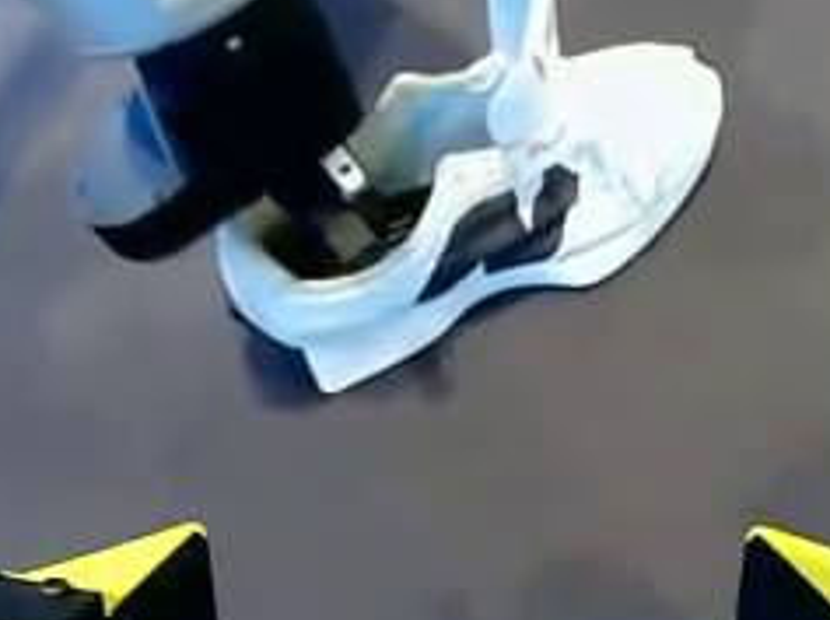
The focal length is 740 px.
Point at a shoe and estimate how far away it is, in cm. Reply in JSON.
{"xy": [537, 162], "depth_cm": 34.4}
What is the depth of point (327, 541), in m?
0.365
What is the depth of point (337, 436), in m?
0.389
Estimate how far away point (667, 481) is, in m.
0.357
